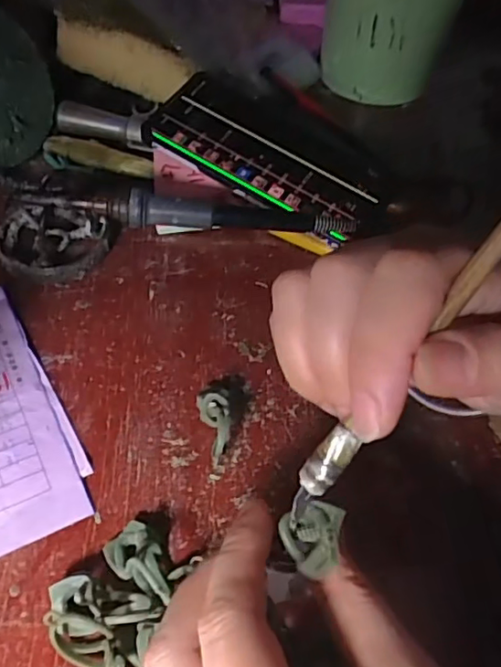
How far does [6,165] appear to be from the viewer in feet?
1.329

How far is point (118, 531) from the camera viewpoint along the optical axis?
26.1cm

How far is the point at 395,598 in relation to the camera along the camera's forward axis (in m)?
0.277

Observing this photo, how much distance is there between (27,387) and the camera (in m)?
0.301

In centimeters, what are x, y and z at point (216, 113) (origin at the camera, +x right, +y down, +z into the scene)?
(-2.4, -15.3, 40.6)

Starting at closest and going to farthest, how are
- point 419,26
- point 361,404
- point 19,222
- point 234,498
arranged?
point 361,404
point 234,498
point 19,222
point 419,26

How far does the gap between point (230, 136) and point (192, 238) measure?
0.075 meters

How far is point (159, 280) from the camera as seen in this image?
0.360 metres

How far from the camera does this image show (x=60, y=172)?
41.1 centimetres

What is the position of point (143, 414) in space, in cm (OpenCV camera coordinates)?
(-5.6, 4.2, 30.0)

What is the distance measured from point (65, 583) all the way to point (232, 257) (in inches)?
8.61

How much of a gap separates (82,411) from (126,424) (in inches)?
0.95

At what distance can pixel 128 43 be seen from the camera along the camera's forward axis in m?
0.435

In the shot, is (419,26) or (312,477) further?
(419,26)

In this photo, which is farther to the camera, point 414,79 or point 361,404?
point 414,79

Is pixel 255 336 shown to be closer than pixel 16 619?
No

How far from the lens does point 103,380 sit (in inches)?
12.23

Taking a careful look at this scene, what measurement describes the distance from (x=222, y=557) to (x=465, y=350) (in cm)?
9.4

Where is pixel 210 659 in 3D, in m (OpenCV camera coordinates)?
(-0.011, 0.085, 0.154)

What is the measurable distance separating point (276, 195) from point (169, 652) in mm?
279

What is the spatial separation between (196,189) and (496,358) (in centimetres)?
27.1

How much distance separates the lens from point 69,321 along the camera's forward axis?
0.333 meters

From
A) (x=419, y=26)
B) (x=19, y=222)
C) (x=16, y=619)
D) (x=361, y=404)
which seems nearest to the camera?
(x=361, y=404)
